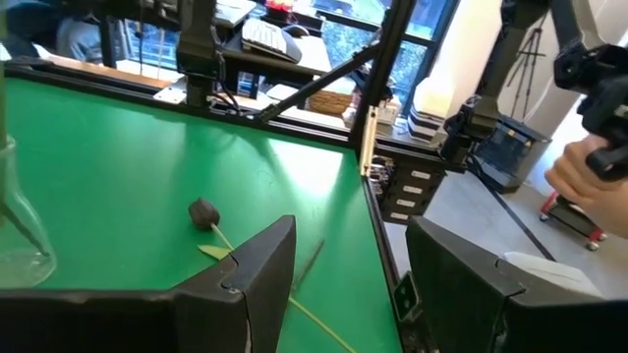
Question: What's the distance from my viewpoint to the point at (426, 108), in feet? No need to be exact.
Answer: 10 ft

Question: Which is closer to the camera if you compare the point at (384, 331) and the point at (386, 266)?
Answer: the point at (384, 331)

Question: I need to know: is the point at (575, 125) over 20 ft from the camera? Write 1 for yes and 0 for no.
Answer: 0

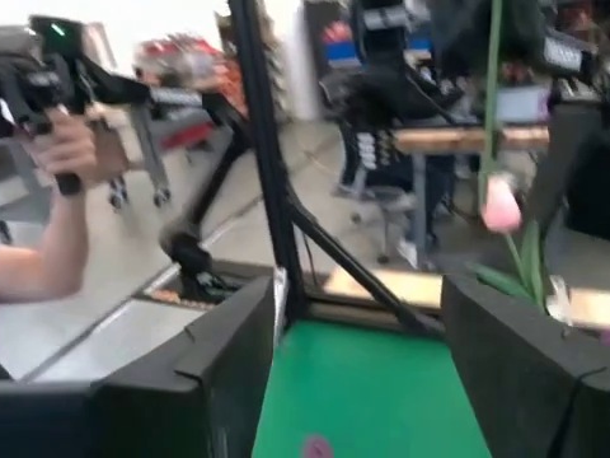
Question: What's the distance from my viewpoint to the point at (284, 42), in feet? No need to be exact.
Answer: 17 ft

Question: Which is closer to the camera if you compare the point at (148, 312) and the point at (290, 359)?
Answer: the point at (290, 359)

Question: I need to know: is the point at (189, 270) over 2 ft from the camera? Write 1 for yes and 0 for no.
Answer: 1

